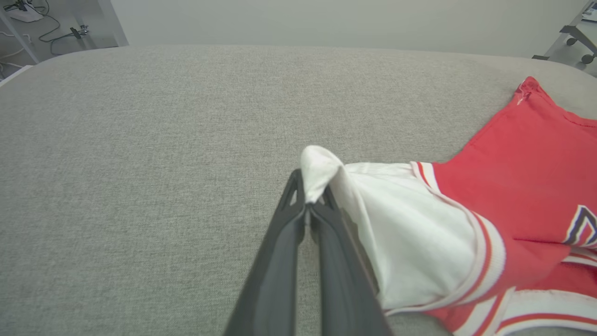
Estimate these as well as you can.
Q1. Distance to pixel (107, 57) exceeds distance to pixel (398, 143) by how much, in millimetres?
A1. about 85 millimetres

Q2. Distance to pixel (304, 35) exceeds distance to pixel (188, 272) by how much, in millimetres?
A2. about 424 millimetres

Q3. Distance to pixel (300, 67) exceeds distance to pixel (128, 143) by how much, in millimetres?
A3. about 103 millimetres

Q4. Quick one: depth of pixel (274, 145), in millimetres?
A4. about 205 millimetres

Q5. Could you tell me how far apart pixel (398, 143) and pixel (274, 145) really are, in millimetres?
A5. about 119 millimetres

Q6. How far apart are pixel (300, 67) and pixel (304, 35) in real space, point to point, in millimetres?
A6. about 324 millimetres

